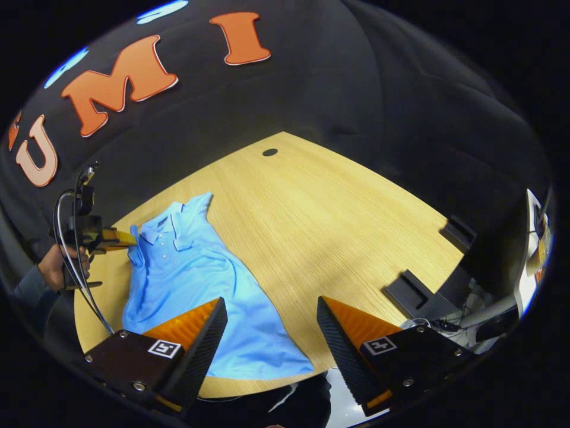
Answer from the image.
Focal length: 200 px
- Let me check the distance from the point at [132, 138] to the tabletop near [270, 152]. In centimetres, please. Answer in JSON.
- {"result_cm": 45.6}
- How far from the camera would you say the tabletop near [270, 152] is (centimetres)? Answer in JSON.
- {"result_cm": 58.6}
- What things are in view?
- A blue collared shirt, a wooden table, gripper fingers, a hand holding another device, black objects at the table's edge, and large letters on a dark backdrop.
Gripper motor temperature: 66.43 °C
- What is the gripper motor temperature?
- 66.43 °C
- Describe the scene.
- A light blue collared shirt lies on a light wooden table, with a gripper's two black and orange fingers in the foreground. On the left, a hand holds another gripper-like device near the shirt's collar. Large orange letters hang on the dark backdrop behind the table.
